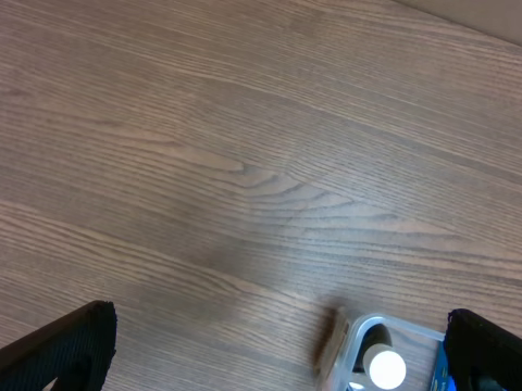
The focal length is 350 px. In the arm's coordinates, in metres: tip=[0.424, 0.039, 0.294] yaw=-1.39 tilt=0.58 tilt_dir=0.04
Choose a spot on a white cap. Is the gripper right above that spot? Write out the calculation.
White cap: at (383, 362)
Spot straight below the gripper: (254, 257)
Offset right in the picture ≈ 0.101 m
Offset up in the picture ≈ -0.075 m
Picture right, in the arm's axes = (cos(yaw), sin(yaw)) = (cos(-1.39), sin(-1.39)) = (0.180, -0.984)
Picture up, in the arm's axes = (-sin(yaw), cos(yaw)) = (0.984, 0.180)
Move = offset right × picture right + offset up × picture up = 0.101 × (0.180, -0.984) + (-0.075) × (0.984, 0.180) = (-0.056, -0.113) m
Target = tip + move = (0.424, 0.039) + (-0.056, -0.113) = (0.368, -0.074) m
Length of the move = √((-0.056)² + (-0.113)²) = 0.126 m
Lined up (within 0.02 m)? 0.126 ≥ 0.02, so no
